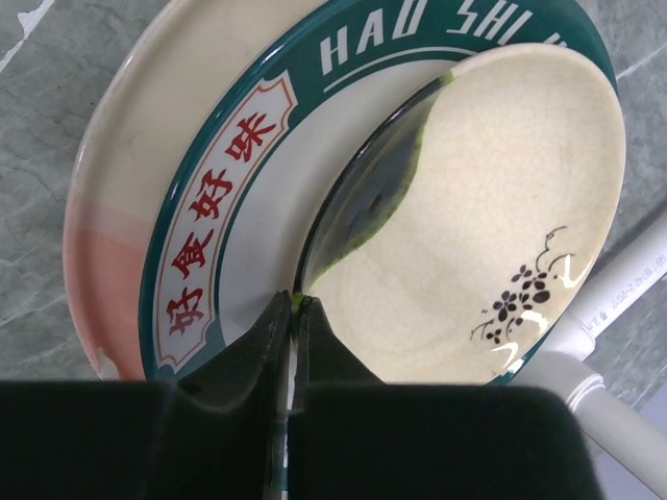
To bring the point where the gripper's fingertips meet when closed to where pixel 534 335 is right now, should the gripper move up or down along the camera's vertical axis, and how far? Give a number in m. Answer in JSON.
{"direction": "down", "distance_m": 0.022}

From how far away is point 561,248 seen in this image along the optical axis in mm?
199

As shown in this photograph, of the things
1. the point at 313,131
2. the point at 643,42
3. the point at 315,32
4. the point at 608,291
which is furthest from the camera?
the point at 608,291

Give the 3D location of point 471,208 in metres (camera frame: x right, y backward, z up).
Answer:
(0.052, -0.174, 0.016)

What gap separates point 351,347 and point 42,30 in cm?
14.0

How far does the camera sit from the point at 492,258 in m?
0.19

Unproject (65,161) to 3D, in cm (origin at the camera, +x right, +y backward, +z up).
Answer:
(-7.3, -11.9, 2.4)

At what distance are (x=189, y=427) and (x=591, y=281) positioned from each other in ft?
0.97

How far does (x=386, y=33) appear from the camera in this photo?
121mm

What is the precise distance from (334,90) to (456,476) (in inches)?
4.38

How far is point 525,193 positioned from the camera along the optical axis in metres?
0.18

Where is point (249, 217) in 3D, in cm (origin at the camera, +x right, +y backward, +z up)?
(-2.4, -13.0, 1.0)

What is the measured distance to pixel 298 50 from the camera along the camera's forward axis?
0.354ft

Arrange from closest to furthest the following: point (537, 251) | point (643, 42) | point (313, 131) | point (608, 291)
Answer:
point (313, 131) → point (537, 251) → point (643, 42) → point (608, 291)

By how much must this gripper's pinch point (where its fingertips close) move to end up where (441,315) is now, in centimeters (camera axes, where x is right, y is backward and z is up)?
(5.8, -4.6, -1.0)

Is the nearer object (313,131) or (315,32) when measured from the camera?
(315,32)

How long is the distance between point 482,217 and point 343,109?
7.8 centimetres

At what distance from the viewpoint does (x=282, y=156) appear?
0.13 metres

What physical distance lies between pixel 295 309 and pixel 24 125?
86 mm

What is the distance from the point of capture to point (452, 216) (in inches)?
6.81

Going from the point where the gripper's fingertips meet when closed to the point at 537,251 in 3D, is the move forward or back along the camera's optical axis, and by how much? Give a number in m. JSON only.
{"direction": "forward", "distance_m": 0.048}

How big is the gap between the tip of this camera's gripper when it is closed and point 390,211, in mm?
46

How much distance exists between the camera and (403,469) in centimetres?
3.0

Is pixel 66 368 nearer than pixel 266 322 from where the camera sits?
No

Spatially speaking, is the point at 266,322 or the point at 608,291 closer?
the point at 266,322

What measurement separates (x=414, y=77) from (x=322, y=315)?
7.6cm

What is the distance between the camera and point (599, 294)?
27.3 cm
